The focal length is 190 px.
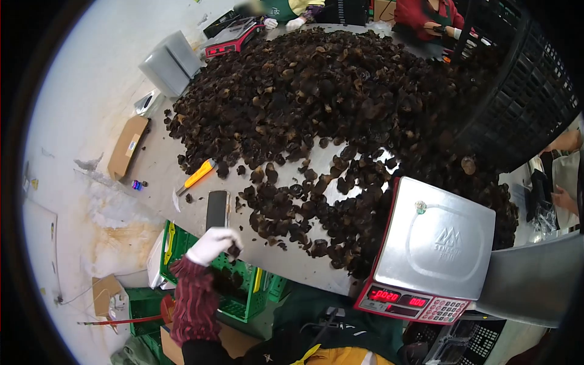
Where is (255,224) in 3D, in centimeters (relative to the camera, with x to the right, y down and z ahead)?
(-14.4, 8.8, 48.3)

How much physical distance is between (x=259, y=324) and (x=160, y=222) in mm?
1283

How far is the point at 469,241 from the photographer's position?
0.940ft

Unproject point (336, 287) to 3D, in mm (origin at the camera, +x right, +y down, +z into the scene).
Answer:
(68, 233, 412)

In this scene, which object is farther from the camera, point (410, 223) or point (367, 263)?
point (367, 263)

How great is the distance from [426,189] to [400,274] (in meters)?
0.183

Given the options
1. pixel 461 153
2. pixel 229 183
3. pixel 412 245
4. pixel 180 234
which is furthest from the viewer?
pixel 180 234

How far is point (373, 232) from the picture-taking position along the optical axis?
1.429 ft

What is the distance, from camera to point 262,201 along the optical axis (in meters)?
0.491

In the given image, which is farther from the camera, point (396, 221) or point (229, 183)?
point (229, 183)

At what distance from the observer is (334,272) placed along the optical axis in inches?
16.59

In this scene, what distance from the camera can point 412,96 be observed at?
38.6cm

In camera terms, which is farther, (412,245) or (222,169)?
(222,169)

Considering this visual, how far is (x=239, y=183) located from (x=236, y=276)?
1.944 ft

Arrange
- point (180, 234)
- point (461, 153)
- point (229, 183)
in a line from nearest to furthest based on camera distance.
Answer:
point (461, 153), point (229, 183), point (180, 234)

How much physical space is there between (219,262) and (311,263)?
0.692 metres

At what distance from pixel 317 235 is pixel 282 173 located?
0.201 metres

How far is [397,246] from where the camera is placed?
1.045 feet

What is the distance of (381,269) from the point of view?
12.22 inches

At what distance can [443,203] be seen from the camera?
12.78 inches

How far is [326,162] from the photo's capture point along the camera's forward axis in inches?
20.19

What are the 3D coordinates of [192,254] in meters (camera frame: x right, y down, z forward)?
(-0.228, 0.122, 0.300)

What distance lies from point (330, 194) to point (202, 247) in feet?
1.089
